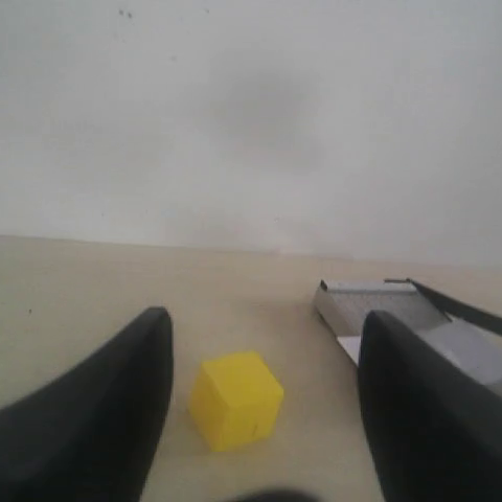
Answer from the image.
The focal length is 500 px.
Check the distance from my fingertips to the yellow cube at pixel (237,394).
35.6cm

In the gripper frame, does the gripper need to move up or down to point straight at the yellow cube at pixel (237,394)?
down

